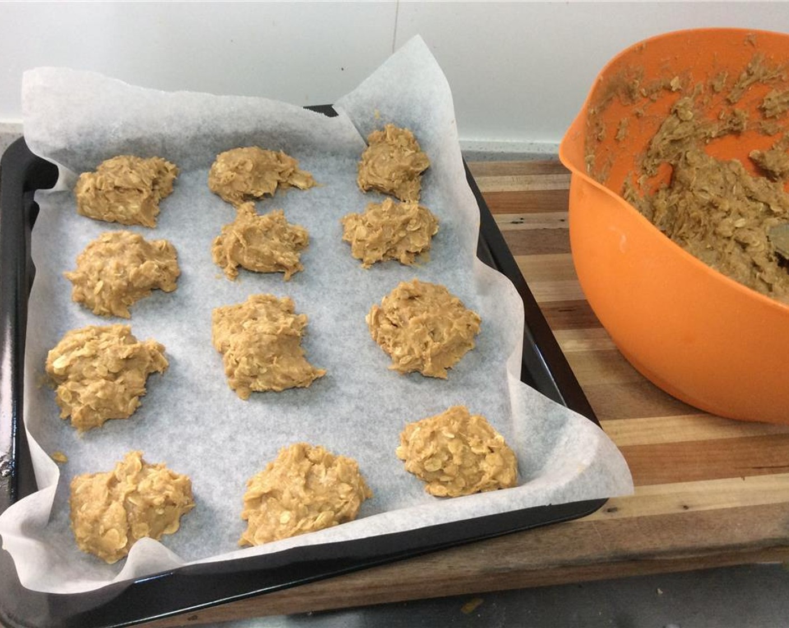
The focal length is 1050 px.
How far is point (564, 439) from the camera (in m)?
0.568
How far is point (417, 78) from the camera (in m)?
0.719
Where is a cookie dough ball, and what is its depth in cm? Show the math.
Pixel: (301, 494)
Opposite edges: (241, 518), (358, 471)
Size in the image = √((358 - 241)² + (518 - 471)²) = 126 px
True size ≈ 6.6 cm
Depth = focal length × true size / size in the image = 1050 × 6.6 / 126 = 55.0 cm
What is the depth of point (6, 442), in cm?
54.4
